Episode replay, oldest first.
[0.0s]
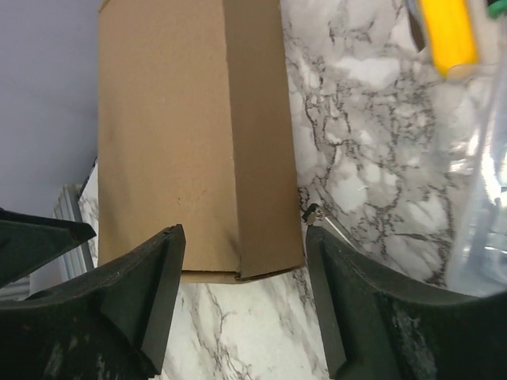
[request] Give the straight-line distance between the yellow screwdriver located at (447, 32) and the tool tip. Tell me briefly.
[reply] Looks like 5.2 inches.
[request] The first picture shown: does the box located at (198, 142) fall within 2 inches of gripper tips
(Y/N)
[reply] N
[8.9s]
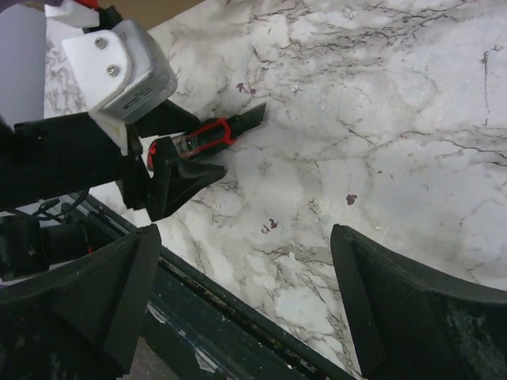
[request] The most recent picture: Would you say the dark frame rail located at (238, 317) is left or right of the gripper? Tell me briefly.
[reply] Hmm, left.
